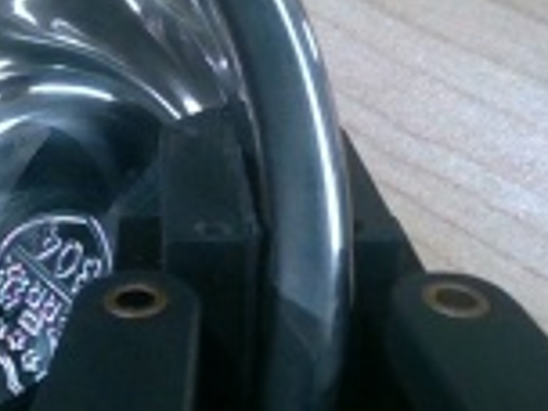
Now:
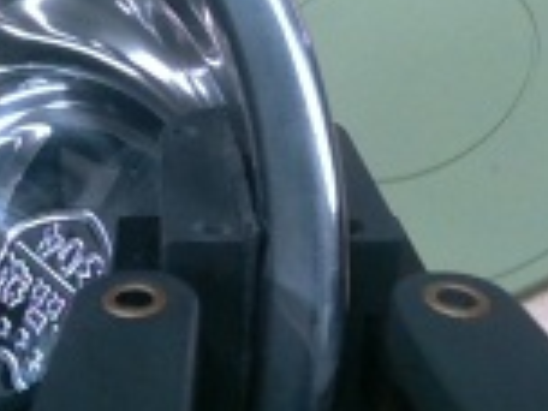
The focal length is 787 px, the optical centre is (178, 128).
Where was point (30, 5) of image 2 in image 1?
moved
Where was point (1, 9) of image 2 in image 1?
moved
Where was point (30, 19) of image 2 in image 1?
moved
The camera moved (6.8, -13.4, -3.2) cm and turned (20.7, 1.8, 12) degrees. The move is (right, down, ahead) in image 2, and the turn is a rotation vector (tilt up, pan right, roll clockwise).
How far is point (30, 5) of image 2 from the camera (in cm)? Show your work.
Match in image 1: it moved, so can't triangulate
Depth by eye ≈ 13.4 cm
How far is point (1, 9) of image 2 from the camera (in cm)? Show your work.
Match in image 1: it moved, so can't triangulate
Depth by eye ≈ 13.8 cm
